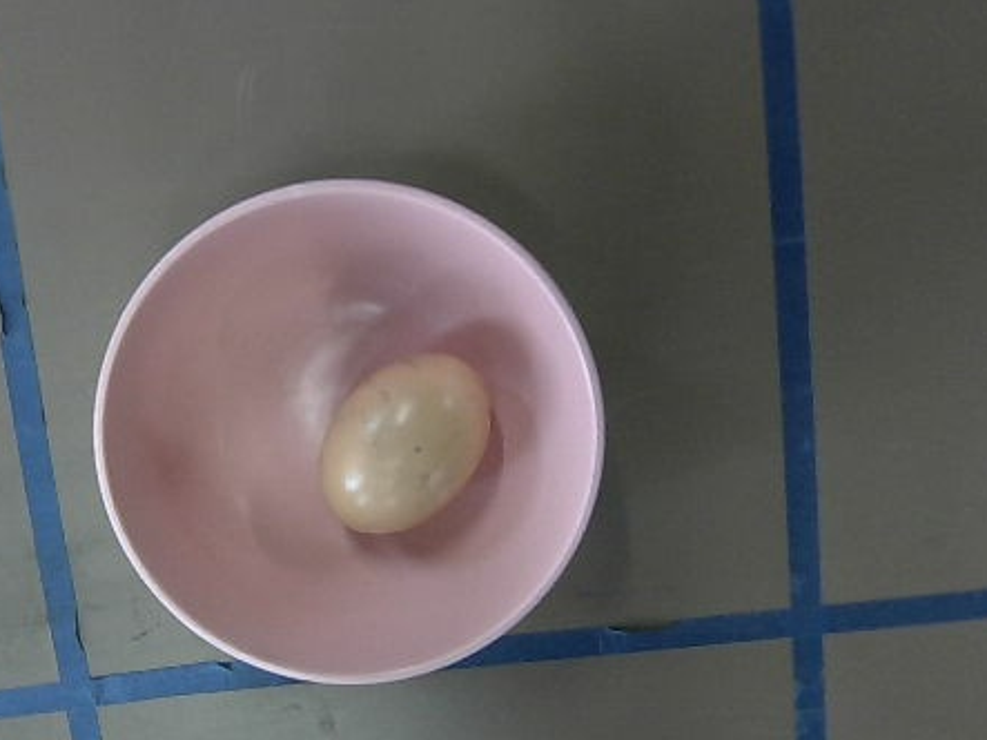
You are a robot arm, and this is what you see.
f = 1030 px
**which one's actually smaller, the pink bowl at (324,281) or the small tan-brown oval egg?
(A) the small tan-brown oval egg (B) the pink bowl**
A

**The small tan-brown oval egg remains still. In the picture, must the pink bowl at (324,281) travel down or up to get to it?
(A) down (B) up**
A

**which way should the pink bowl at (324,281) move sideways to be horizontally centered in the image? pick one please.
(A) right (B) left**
A

